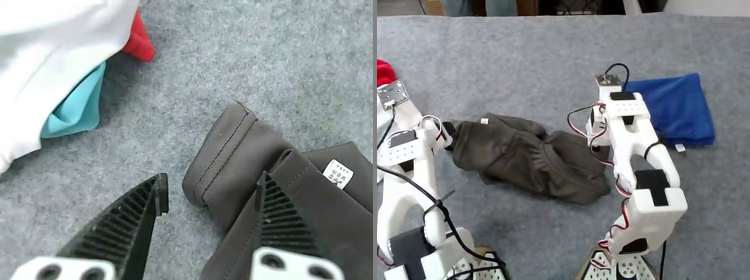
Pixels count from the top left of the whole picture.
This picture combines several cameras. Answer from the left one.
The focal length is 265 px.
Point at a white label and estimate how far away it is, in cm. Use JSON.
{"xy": [337, 173], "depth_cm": 14.9}
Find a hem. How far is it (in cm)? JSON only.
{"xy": [225, 146], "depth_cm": 15.6}
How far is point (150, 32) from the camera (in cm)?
16.7
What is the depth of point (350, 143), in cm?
15.6
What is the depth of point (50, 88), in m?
0.130
